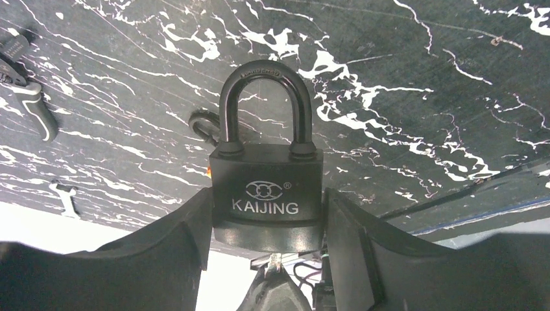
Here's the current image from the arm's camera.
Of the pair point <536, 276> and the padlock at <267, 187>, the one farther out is the padlock at <267, 187>.
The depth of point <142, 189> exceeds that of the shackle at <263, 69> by 317 mm.
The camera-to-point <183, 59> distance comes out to 213 mm.
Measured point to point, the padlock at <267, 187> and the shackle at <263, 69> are 52 mm apart.
